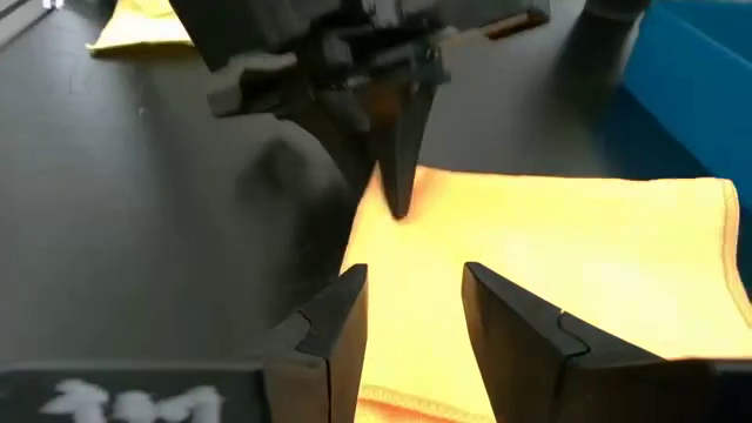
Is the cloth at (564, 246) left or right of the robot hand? Right
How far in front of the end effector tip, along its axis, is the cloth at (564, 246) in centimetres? About 8.6 centimetres
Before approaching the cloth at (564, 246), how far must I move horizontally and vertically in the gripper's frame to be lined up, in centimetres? Right: 8.8 centimetres, down: 3.1 centimetres
